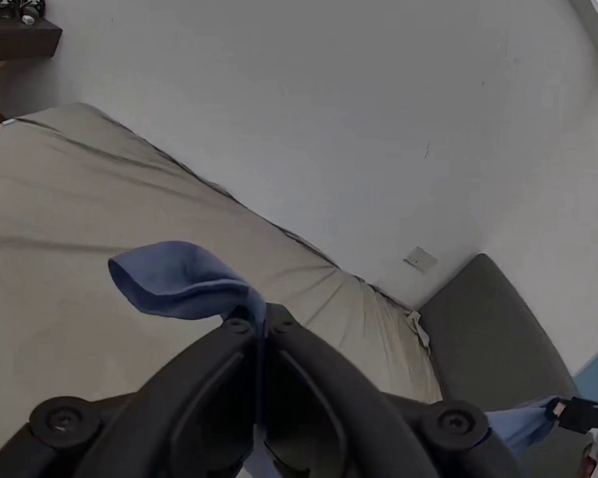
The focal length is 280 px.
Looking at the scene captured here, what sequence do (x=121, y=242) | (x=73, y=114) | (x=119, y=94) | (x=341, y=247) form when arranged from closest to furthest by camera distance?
(x=121, y=242) < (x=73, y=114) < (x=119, y=94) < (x=341, y=247)

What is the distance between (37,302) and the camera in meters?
0.372

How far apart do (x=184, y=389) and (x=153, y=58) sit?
1.147 meters

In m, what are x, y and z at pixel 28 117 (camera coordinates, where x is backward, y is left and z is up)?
(-0.573, 0.906, 0.370)

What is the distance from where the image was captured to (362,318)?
111.9 cm

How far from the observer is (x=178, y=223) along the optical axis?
808 mm

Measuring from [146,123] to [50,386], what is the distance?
3.275ft

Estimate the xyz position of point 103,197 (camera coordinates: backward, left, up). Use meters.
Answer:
(-0.653, 0.546, 0.098)

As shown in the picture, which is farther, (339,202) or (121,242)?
(339,202)

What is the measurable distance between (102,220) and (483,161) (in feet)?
4.706

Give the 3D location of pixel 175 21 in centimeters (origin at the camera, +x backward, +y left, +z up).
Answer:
(-73.0, 43.4, 77.7)

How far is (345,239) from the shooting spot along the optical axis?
1.256 m

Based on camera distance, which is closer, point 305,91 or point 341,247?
point 305,91

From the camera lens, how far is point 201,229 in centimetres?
87.0

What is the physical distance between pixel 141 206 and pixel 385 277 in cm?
115.0

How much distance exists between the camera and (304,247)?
1.240 metres

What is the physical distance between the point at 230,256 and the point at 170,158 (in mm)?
509

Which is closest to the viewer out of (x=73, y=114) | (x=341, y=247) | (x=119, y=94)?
(x=73, y=114)

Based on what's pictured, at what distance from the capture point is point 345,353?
89.6cm

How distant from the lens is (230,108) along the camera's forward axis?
36.67 inches

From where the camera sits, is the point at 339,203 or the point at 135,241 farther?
the point at 339,203

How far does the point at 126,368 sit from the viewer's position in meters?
0.438

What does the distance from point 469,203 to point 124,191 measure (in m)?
1.399
